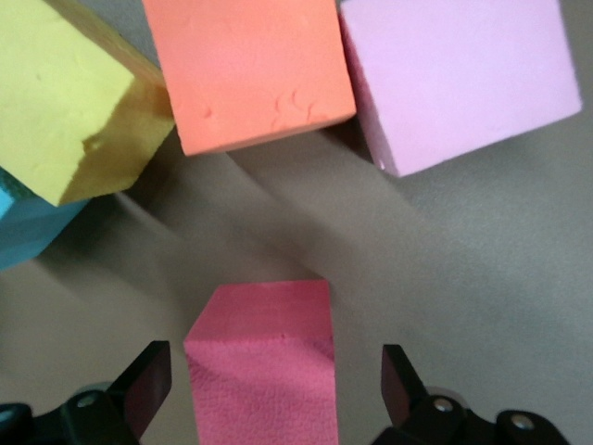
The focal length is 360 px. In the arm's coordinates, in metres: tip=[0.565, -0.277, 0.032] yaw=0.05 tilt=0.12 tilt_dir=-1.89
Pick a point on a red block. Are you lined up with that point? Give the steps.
Red block: at (264, 362)
Where the gripper would land: (276, 362)
Offset right in the picture ≈ -0.002 m
Offset up in the picture ≈ 0.012 m
Picture right, in the arm's axes = (cos(yaw), sin(yaw)) = (cos(0.05), sin(0.05)) = (0.999, 0.050)
Picture up, in the arm's axes = (-sin(yaw), cos(yaw)) = (-0.050, 0.999)
Move = offset right × picture right + offset up × picture up = -0.002 × (0.999, 0.050) + 0.012 × (-0.050, 0.999) = (-0.003, 0.012) m
New position = tip + move = (0.565, -0.277) + (-0.003, 0.012) = (0.562, -0.265) m
Length of the move = √((-0.003)² + 0.012²) = 0.012 m
Lined up (within 0.02 m)? 0.012 < 0.02, so yes
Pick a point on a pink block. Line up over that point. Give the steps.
Pink block: at (458, 79)
Where the gripper would land: (276, 362)
Offset right in the picture ≈ 0.065 m
Offset up in the picture ≈ 0.116 m
Picture right, in the arm's axes = (cos(yaw), sin(yaw)) = (cos(0.05), sin(0.05)) = (0.999, 0.050)
Picture up, in the arm's axes = (-sin(yaw), cos(yaw)) = (-0.050, 0.999)
Move = offset right × picture right + offset up × picture up = 0.065 × (0.999, 0.050) + 0.116 × (-0.050, 0.999) = (0.059, 0.119) m
New position = tip + move = (0.565, -0.277) + (0.059, 0.119) = (0.624, -0.158) m
Length of the move = √(0.059² + 0.119²) = 0.133 m
Already lined up (within 0.02 m)? 0.133 ≥ 0.02, so no
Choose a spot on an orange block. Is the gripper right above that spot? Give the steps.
Orange block: at (250, 69)
Where the gripper would land: (276, 362)
Offset right in the picture ≈ -0.002 m
Offset up in the picture ≈ 0.120 m
Picture right, in the arm's axes = (cos(yaw), sin(yaw)) = (cos(0.05), sin(0.05)) = (0.999, 0.050)
Picture up, in the arm's axes = (-sin(yaw), cos(yaw)) = (-0.050, 0.999)
Move = offset right × picture right + offset up × picture up = -0.002 × (0.999, 0.050) + 0.120 × (-0.050, 0.999) = (-0.008, 0.120) m
New position = tip + move = (0.565, -0.277) + (-0.008, 0.120) = (0.557, -0.157) m
Length of the move = √((-0.008)² + 0.120²) = 0.120 m
Lined up (within 0.02 m)? 0.120 ≥ 0.02, so no
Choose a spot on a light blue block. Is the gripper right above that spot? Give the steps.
Light blue block: at (23, 232)
Where the gripper would land: (276, 362)
Offset right in the picture ≈ -0.113 m
Offset up in the picture ≈ 0.061 m
Picture right, in the arm's axes = (cos(yaw), sin(yaw)) = (cos(0.05), sin(0.05)) = (0.999, 0.050)
Picture up, in the arm's axes = (-sin(yaw), cos(yaw)) = (-0.050, 0.999)
Move = offset right × picture right + offset up × picture up = -0.113 × (0.999, 0.050) + 0.061 × (-0.050, 0.999) = (-0.116, 0.055) m
New position = tip + move = (0.565, -0.277) + (-0.116, 0.055) = (0.449, -0.222) m
Length of the move = √((-0.116)² + 0.055²) = 0.128 m
Lined up (within 0.02 m)? 0.128 ≥ 0.02, so no
